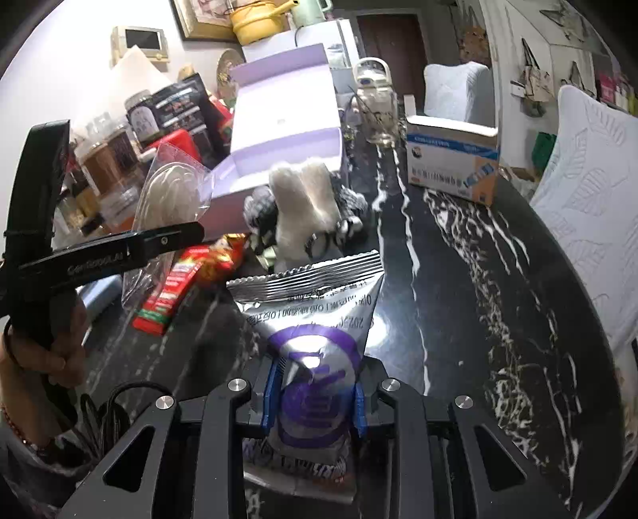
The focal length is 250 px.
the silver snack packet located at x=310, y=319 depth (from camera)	9.0 centimeters.
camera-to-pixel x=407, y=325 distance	15.9 centimeters.
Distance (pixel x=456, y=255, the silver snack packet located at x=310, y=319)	16.7 centimeters.
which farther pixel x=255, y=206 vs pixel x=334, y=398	Pixel x=255, y=206.
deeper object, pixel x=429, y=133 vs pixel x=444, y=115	Pixel x=444, y=115.
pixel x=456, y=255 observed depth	19.3 centimeters.
